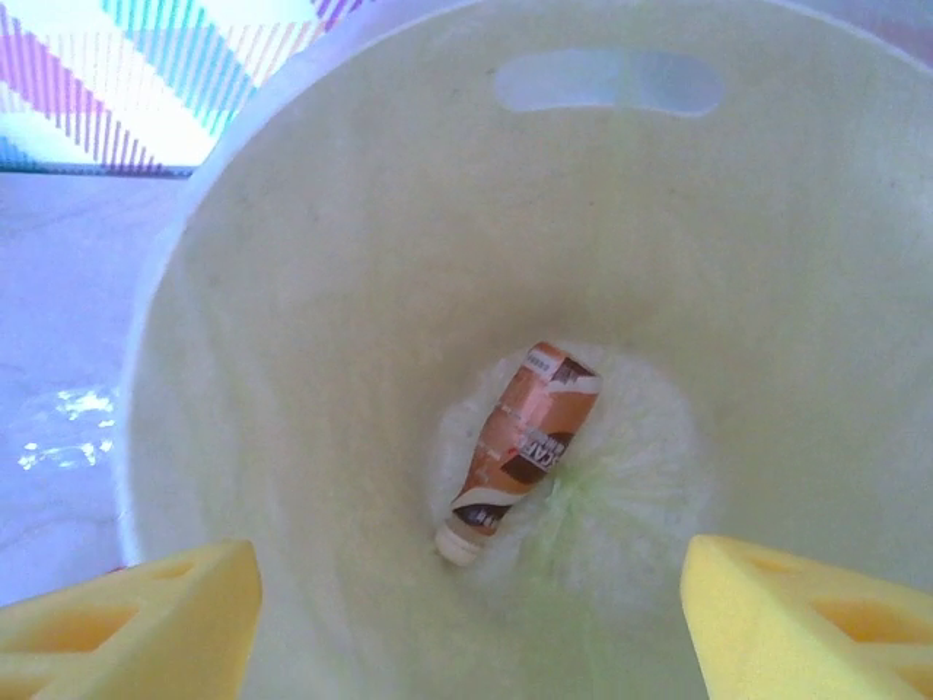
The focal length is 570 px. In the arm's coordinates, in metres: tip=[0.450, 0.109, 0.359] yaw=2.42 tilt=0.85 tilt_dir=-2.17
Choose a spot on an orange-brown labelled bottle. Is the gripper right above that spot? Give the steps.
Orange-brown labelled bottle: pixel (545, 404)
Where the gripper would land: (538, 580)
Error right in the image ≈ 0.013 m
Error up in the image ≈ 0.110 m
Image right, in the arm's axes = (cos(yaw), sin(yaw)) = (cos(2.42), sin(2.42)) = (-0.751, 0.661)
Image up, in the arm's axes = (-sin(yaw), cos(yaw)) = (-0.661, -0.751)
Move = error right × image right + error up × image up = 0.013 × (-0.751, 0.661) + 0.110 × (-0.661, -0.751) = (-0.082, -0.074) m
New position = tip + move = (0.450, 0.109) + (-0.082, -0.074) = (0.368, 0.035) m
Distance to move = √((-0.082)² + (-0.074)²) = 0.110 m
Lined up (within 0.02 m)? 0.110 ≥ 0.02, so no
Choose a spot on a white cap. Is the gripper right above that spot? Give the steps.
White cap: pixel (455, 547)
Where the gripper would land: (538, 580)
Error right in the image ≈ -0.055 m
Error up in the image ≈ 0.022 m
Image right, in the arm's axes = (cos(yaw), sin(yaw)) = (cos(2.42), sin(2.42)) = (-0.751, 0.661)
Image up, in the arm's axes = (-sin(yaw), cos(yaw)) = (-0.661, -0.751)
Move = error right × image right + error up × image up = -0.055 × (-0.751, 0.661) + 0.022 × (-0.661, -0.751) = (0.027, -0.053) m
New position = tip + move = (0.450, 0.109) + (0.027, -0.053) = (0.477, 0.056) m
Distance to move = √(0.027² + (-0.053)²) = 0.059 m
Lined up (within 0.02 m)? 0.059 ≥ 0.02, so no
